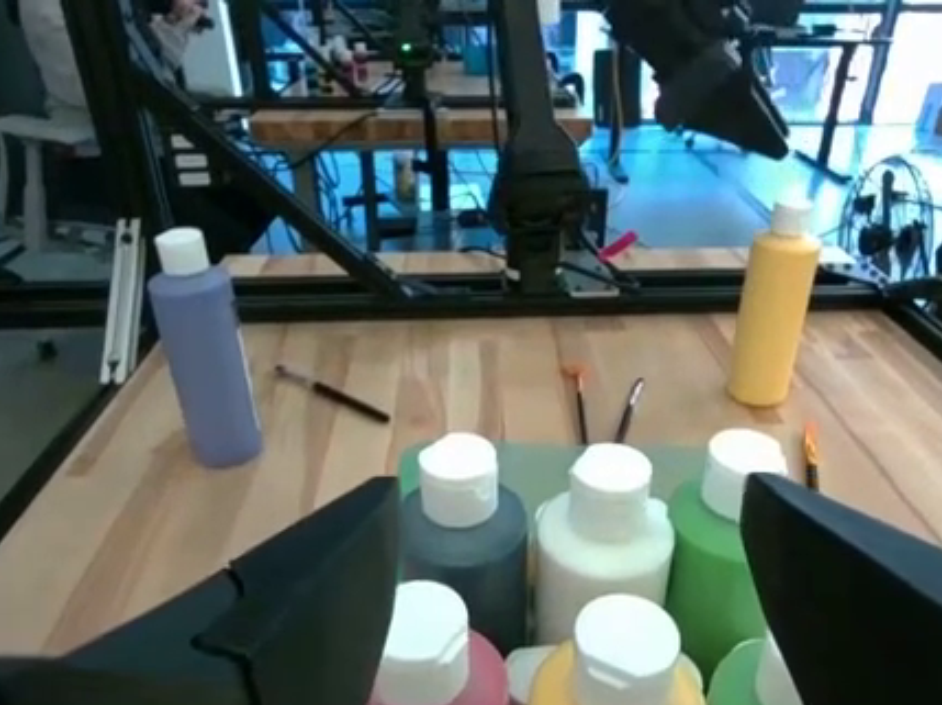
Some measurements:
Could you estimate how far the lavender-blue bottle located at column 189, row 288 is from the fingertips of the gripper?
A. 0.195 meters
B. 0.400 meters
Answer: B
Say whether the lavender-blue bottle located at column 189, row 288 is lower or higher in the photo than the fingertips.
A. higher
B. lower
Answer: A
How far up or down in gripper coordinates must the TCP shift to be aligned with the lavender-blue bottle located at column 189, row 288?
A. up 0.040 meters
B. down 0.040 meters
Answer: B
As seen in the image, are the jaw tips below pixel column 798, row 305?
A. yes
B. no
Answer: A
